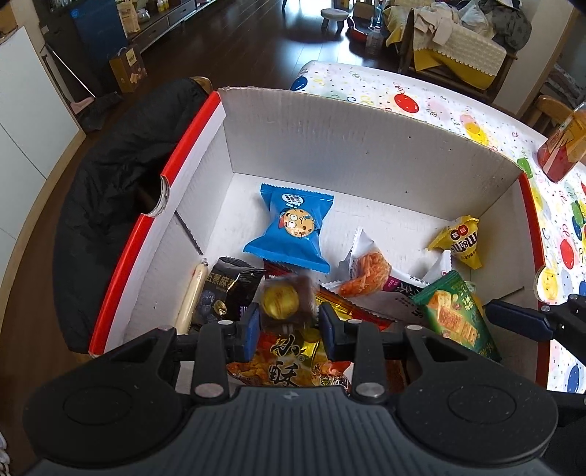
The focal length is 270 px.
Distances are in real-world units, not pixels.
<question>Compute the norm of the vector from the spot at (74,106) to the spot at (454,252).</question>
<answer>2213 mm</answer>
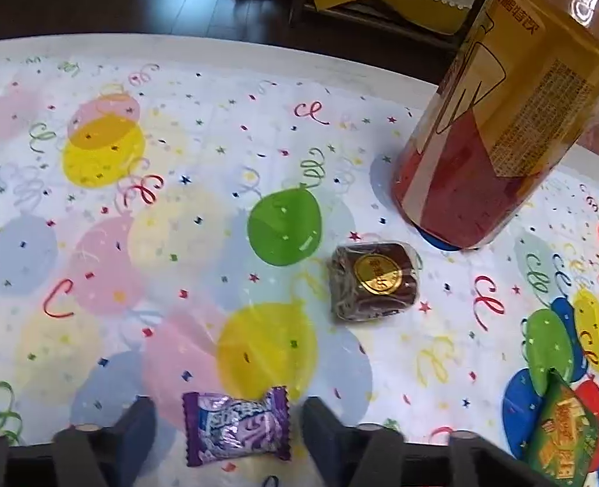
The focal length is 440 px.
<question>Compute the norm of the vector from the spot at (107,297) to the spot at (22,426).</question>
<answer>66 mm</answer>
